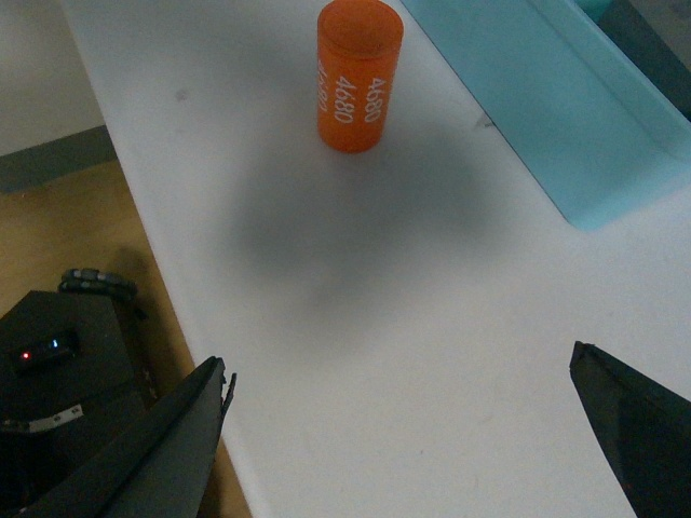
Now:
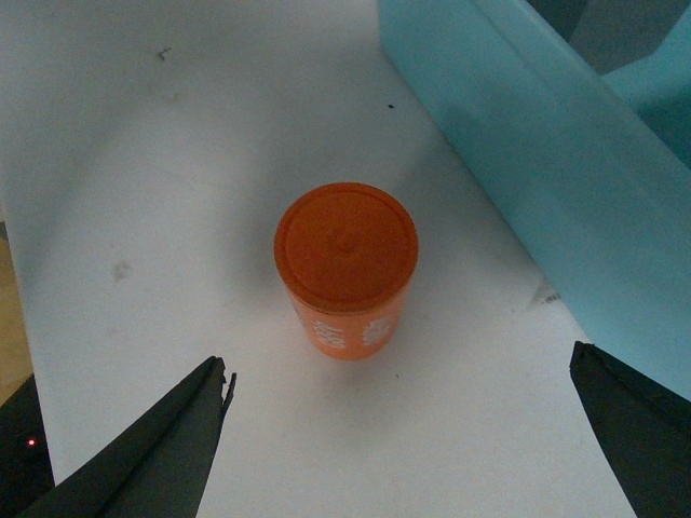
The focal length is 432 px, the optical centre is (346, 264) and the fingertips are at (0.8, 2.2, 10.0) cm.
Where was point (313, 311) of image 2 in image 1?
[340, 59]
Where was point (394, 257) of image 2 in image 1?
[389, 32]
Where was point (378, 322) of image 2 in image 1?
[377, 86]
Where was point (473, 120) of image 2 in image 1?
out of view
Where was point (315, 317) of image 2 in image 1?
[340, 71]
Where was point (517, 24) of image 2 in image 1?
out of view
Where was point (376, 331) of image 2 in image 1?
[374, 102]
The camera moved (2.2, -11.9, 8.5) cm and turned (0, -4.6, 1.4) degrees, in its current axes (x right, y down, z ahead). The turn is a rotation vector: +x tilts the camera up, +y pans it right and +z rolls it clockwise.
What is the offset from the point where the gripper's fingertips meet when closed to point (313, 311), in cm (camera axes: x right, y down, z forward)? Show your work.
Match in image 1: (340, 59)
Lens distortion: small
Without the rotation = (340, 59) rotated by (0, 4.6, -1.4) degrees = (370, 58)
Shift in y = 58 - 311 = -253 px
Pixels from centre = 58 - 264 = -206 px
Depth = (focal length × move down - pixels from centre × move ahead) / shift = (432 × (-11.9) - (-206) × 8.5) / (-253) = (-5140.8 - (-1751)) / (-253) = -3389.8 / (-253) = 13.4 cm
Right of the camera = (x - centre x) × depth / focal length = (313 - 346) × 13.4 / 432 = -1.0 cm
Down from the camera = (y - centre y) × depth / focal length = (311 - 264) × 13.4 / 432 = 1.5 cm
From the fingertips = (right, down, depth) - fingertips = (-1.0, 1.5, 13.4) - (0.8, 2.2, 10.0) = (-1.8, -0.7, 3.4) cm
Between the fingers? no
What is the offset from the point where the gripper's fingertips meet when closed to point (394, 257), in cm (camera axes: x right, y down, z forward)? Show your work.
Match in image 1: (389, 32)
Lens distortion: small
Without the rotation = (389, 32) rotated by (0, 4.6, -1.4) degrees = (419, 28)
Shift in y = 28 - 257 = -229 px
Pixels from centre = 28 - 264 = -236 px
Depth = (focal length × move down - pixels from centre × move ahead) / shift = (432 × (-11.9) - (-236) × 8.5) / (-229) = (-5140.8 - (-2006)) / (-229) = -3134.8 / (-229) = 13.7 cm
Right of the camera = (x - centre x) × depth / focal length = (394 - 346) × 13.7 / 432 = 1.5 cm
Down from the camera = (y - centre y) × depth / focal length = (257 - 264) × 13.7 / 432 = -0.2 cm
From the fingertips = (right, down, depth) - fingertips = (1.5, -0.2, 13.7) - (0.8, 2.2, 10.0) = (0.7, -2.4, 3.7) cm
Between the fingers? no
